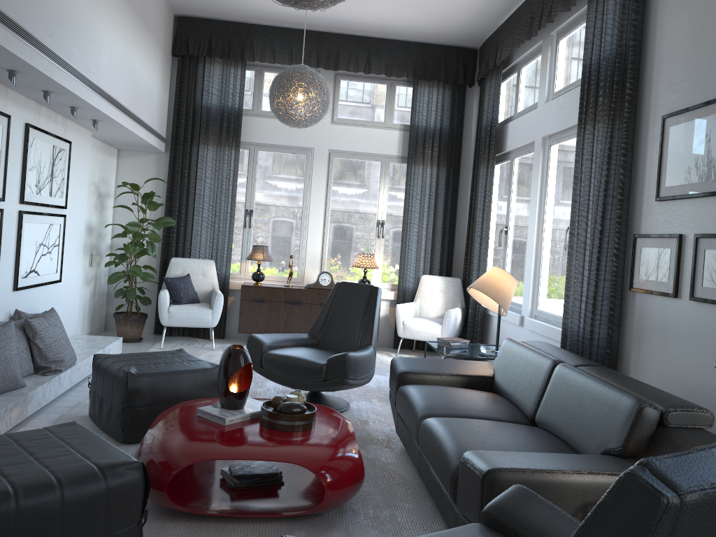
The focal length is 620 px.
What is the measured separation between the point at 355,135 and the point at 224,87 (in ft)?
4.78

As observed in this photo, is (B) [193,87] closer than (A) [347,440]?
No

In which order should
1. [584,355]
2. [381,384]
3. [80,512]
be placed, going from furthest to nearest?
[381,384] → [584,355] → [80,512]

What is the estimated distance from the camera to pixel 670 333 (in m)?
3.18

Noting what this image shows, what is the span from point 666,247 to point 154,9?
4.66m

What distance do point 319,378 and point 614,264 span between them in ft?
6.20

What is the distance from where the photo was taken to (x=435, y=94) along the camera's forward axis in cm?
668

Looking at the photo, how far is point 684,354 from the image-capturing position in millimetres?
3061

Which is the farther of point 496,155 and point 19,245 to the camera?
point 496,155

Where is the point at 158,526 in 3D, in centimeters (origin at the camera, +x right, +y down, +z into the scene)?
(-75, 106, 232)

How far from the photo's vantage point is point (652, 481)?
92 cm

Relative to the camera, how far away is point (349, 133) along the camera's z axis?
21.9 ft

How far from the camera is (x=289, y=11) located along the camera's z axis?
6036 mm

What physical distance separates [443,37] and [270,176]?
2.33 metres

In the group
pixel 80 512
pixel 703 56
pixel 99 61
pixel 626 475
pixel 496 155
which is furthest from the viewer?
pixel 496 155

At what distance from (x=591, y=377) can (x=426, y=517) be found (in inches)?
35.8

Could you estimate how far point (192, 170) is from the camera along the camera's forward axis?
6.39m

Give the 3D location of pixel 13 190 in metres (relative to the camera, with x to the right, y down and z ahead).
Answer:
(-2.17, -0.33, 3.90)

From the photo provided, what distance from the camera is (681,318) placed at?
3104 mm

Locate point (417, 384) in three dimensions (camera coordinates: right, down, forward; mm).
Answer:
(341, 803, 3539)

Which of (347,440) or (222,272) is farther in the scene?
(222,272)

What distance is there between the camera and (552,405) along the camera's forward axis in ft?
9.26

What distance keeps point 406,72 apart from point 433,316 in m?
2.59
